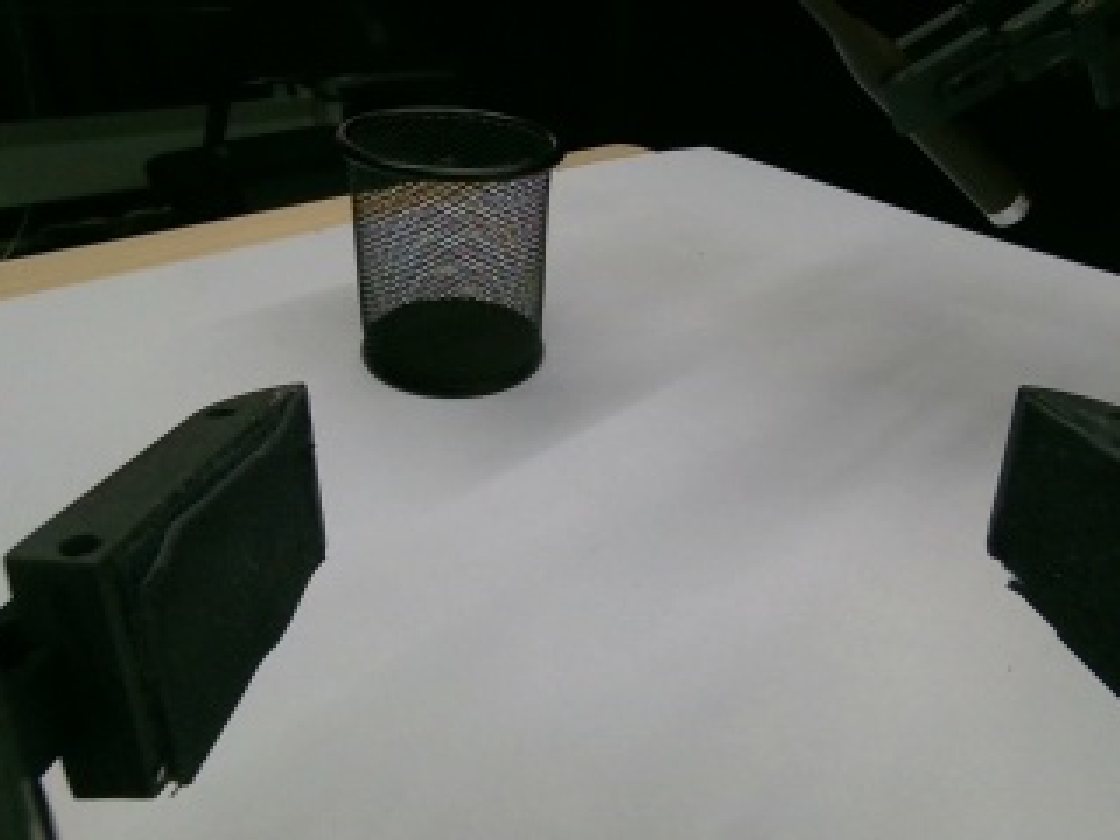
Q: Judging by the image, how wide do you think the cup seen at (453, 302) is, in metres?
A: Best guess: 0.074 metres.
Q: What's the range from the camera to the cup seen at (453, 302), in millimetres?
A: The depth is 301 millimetres.
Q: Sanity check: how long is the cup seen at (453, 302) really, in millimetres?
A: Roughly 130 millimetres.
